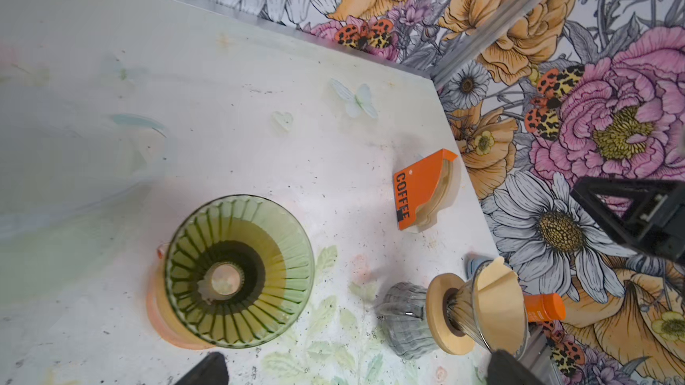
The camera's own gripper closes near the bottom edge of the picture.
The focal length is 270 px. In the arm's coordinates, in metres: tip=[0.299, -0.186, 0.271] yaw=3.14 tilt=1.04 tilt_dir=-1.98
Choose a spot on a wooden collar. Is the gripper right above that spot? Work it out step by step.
Wooden collar: pixel (440, 312)
Where the gripper would land: (218, 359)
Gap right in the image ≈ 0.236 m
Gap up in the image ≈ 0.049 m
Image right, in the arm's axes = (cos(yaw), sin(yaw)) = (cos(3.14), sin(3.14)) = (-1.000, 0.002)
Image up, in the arm's axes = (-sin(yaw), cos(yaw)) = (-0.002, -1.000)
Move = gap right * image right + gap up * image up = 0.236 * (-1.000, 0.002) + 0.049 * (-0.002, -1.000) = (-0.236, -0.049) m
Target = tip + move = (0.299, -0.186) + (-0.236, -0.049) = (0.063, -0.235) m
Length of the move = sqrt((-0.236)^2 + (-0.049)^2) = 0.241 m
Lined up (within 0.02 m)? 0.241 >= 0.02, so no
